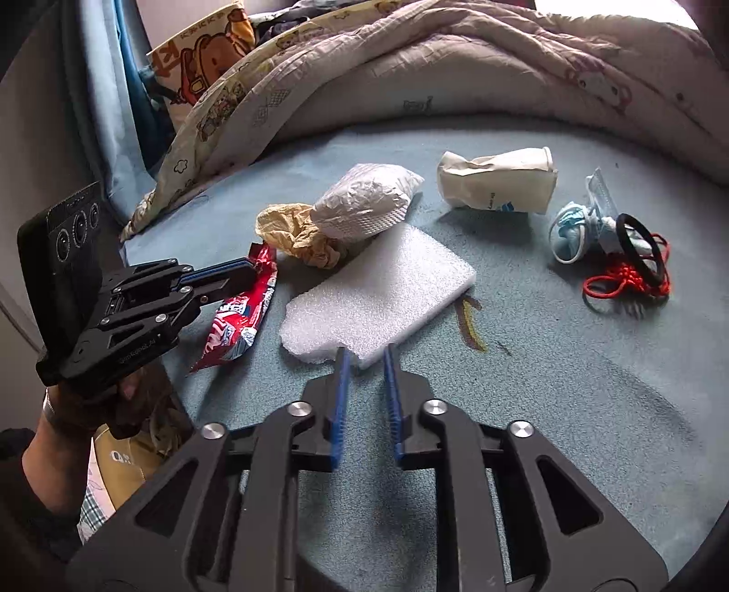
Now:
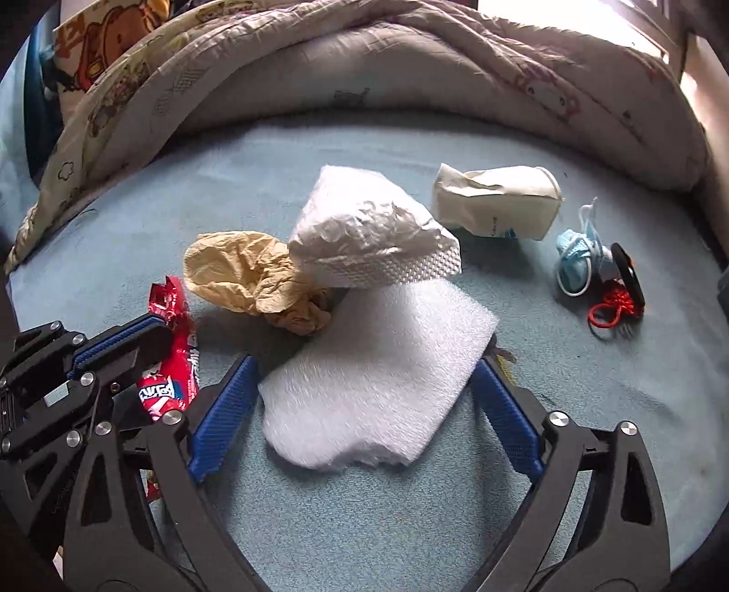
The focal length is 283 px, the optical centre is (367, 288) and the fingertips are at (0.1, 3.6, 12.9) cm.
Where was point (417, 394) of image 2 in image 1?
[383, 316]
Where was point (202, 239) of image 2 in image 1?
[271, 206]
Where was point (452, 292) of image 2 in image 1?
[439, 250]
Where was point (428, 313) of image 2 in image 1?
[412, 262]
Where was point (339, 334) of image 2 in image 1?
[346, 272]
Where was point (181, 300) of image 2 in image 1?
[270, 254]
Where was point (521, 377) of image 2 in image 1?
[481, 322]
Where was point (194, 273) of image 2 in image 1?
[262, 226]
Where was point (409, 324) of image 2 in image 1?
[394, 268]
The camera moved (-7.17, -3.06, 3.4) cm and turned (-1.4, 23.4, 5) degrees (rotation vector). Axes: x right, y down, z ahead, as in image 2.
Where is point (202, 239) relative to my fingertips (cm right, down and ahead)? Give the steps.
Match in image 1: (271, 206)
Lens distortion: too large to triangulate
Depth ≈ 11.8 cm
Right of the camera ≈ -7.9 cm
Down from the camera ≈ -2.4 cm
From the fingertips = (right, down, depth) - fingertips = (-7.9, -2.4, 11.8) - (0.1, 3.6, 12.9) = (-8.0, -6.0, -1.1) cm
Between the fingers? no
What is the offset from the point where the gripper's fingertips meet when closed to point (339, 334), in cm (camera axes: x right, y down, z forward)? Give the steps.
Match in image 1: (346, 272)
Lens distortion: small
Corrected for the turn = (346, 272) rotated by (1.4, -23.4, -5) degrees = (217, 270)
Parallax in x = 217 - 339 = -122 px
Pixels from centre = 217 - 367 = -150 px
Depth = (focal length * move right - pixels from centre * move ahead) / parallax = (283 * (-7.17) - (-150) * 3.4) / (-122) = (-2029.11 - (-510)) / (-122) = -1519.11 / (-122) = 12.5 cm
Right of the camera = (x - centre x) * depth / focal length = (339 - 367) * 12.5 / 283 = -1.2 cm
Down from the camera = (y - centre y) * depth / focal length = (334 - 288) * 12.5 / 283 = 2.0 cm
From the fingertips = (right, down, depth) - fingertips = (-1.2, 2.0, 12.5) - (0.1, 3.6, 12.9) = (-1.3, -1.6, -0.4) cm
Between the fingers? maybe
